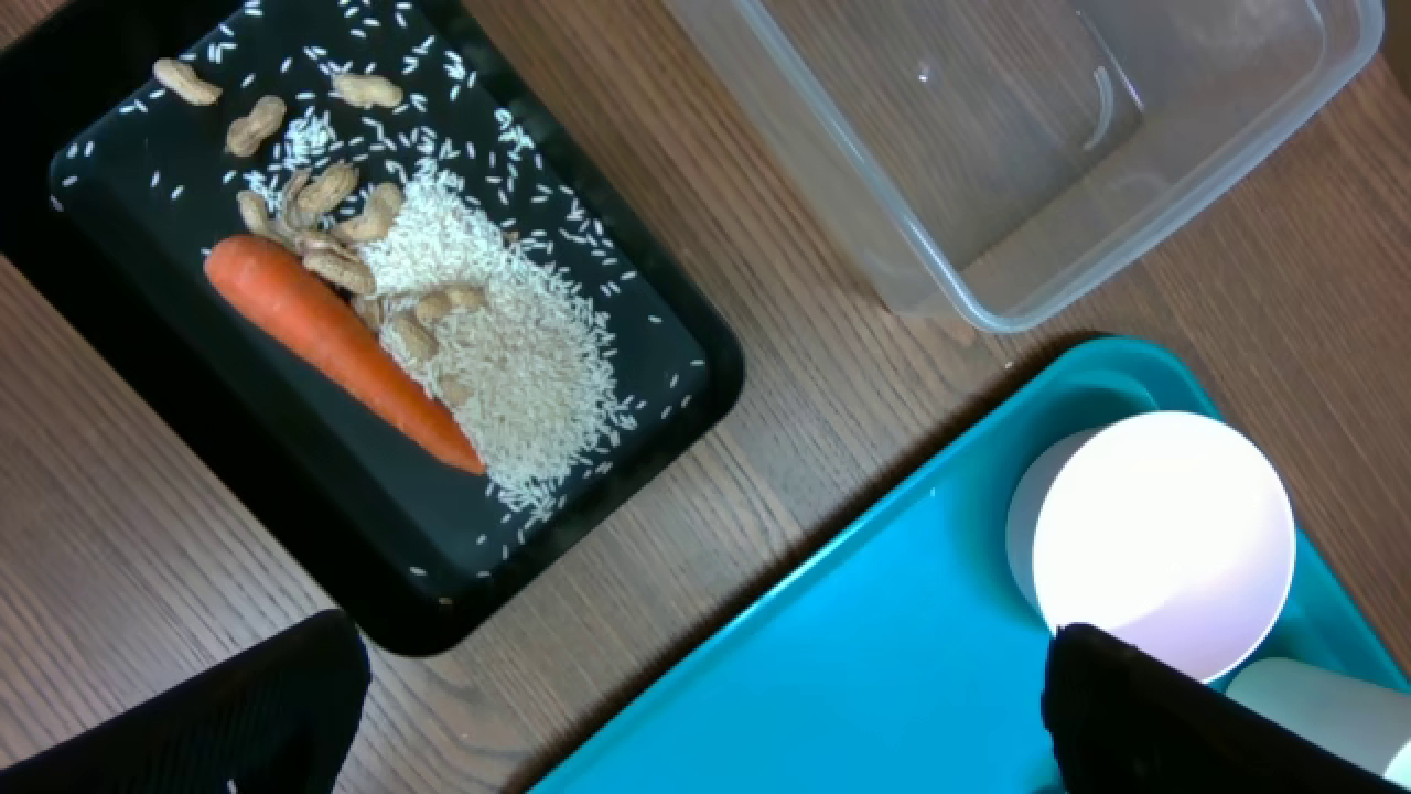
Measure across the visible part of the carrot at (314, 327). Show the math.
Actual size ≈ 13.3 cm
Endpoints: (222, 245), (479, 473)
Size in pixels = √((479 - 222)² + (473 - 245)²) = 344 px
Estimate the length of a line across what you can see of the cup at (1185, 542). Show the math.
Actual size ≈ 11.7 cm
Endpoints: (1019, 486), (1290, 578)
Size in pixels = √((1290 - 1019)² + (578 - 486)²) = 286 px
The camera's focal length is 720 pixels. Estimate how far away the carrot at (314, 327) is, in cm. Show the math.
Distance from the camera = focal length · actual size / size in pixels = 720 · 13.3 / 344 = 27.8 cm
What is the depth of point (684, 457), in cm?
32.7
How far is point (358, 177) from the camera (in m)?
0.301
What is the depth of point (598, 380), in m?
0.316
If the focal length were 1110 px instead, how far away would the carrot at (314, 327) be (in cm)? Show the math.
Distance from the camera = focal length · actual size / size in pixels = 1110 · 13.3 / 344 = 42.9 cm
